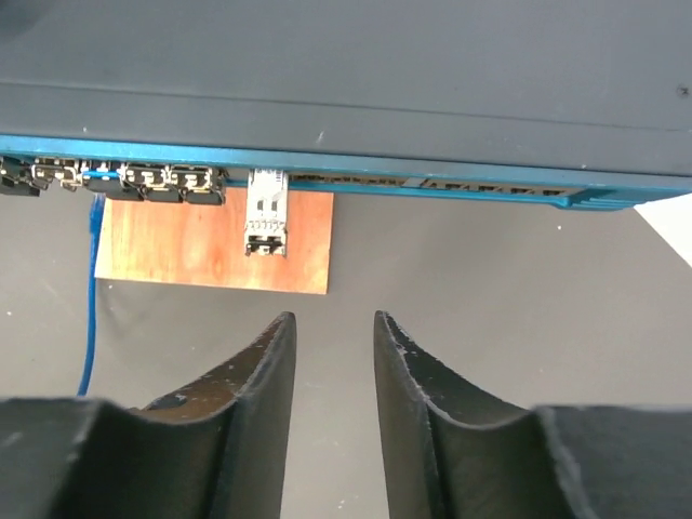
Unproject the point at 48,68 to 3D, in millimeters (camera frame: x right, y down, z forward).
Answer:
(-92, -60, 130)

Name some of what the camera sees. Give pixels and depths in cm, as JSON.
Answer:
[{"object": "small silver plug", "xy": [267, 213], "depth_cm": 14.2}]

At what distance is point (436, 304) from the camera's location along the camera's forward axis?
44.7 cm

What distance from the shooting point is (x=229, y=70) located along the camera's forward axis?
0.442ft

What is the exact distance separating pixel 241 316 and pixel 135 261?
0.11 m

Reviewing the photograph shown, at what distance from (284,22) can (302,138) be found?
0.04m

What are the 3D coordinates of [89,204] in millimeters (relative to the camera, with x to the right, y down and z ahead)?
(-256, -58, 418)

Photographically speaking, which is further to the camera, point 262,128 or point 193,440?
point 262,128

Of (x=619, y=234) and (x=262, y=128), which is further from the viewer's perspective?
(x=619, y=234)

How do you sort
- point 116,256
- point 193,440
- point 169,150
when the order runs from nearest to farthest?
point 193,440 → point 169,150 → point 116,256

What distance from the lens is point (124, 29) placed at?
0.435 ft

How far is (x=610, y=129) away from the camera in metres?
0.14

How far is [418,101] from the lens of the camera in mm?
139

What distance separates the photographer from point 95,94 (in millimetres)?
130

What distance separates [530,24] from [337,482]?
408 millimetres

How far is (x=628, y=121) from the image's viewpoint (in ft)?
0.48

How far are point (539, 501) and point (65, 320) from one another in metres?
0.47

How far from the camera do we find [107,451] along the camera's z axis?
0.110 feet
